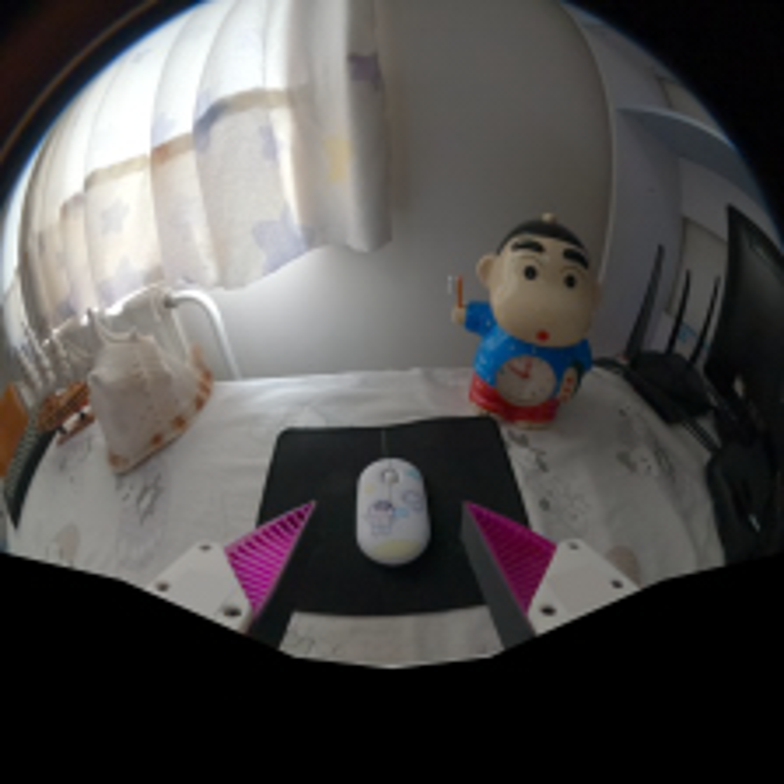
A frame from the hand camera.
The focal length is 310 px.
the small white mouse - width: 5.4 cm
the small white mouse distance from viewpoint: 22.1 cm
